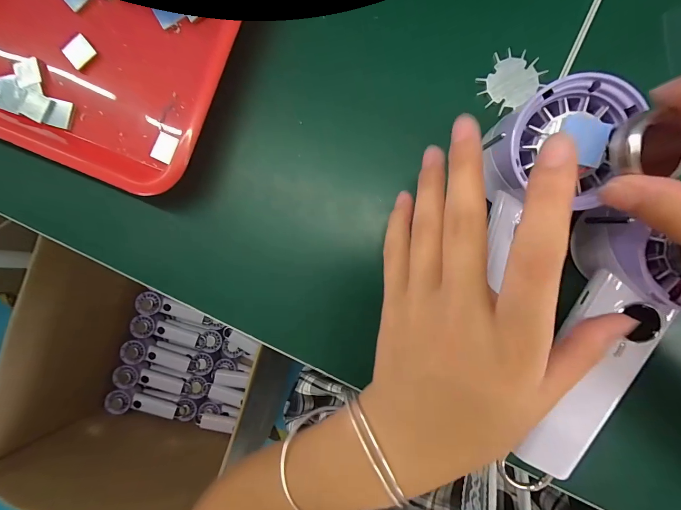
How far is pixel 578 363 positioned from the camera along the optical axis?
0.15 m

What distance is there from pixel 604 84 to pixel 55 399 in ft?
3.02

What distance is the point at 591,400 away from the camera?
0.18 meters

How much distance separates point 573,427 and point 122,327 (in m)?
0.96

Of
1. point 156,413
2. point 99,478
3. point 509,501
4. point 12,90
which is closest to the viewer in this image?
point 12,90

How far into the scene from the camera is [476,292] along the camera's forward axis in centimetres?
13.4

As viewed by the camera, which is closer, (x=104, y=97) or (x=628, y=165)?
(x=628, y=165)

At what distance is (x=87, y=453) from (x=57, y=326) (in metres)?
0.26

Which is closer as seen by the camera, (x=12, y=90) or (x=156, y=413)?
(x=12, y=90)

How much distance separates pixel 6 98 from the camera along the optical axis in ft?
0.77

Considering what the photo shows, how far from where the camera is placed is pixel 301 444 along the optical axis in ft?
0.68

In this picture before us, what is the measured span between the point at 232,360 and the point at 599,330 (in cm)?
84.2

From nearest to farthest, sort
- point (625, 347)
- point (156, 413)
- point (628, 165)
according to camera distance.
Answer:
point (628, 165) → point (625, 347) → point (156, 413)

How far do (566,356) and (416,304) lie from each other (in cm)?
7.3

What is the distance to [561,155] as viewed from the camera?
109mm

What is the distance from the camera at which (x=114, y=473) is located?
681 mm

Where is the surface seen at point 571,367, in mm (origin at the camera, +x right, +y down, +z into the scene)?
(107, 52, 146)

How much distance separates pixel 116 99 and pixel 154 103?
0.098ft

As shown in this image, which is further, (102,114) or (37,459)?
(37,459)

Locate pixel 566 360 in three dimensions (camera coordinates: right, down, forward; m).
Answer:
(0.105, 0.049, 0.146)

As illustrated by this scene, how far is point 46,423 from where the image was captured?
62.3 cm

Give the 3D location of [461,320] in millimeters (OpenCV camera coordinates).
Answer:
(52, 28, 135)

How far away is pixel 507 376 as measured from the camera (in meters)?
0.13
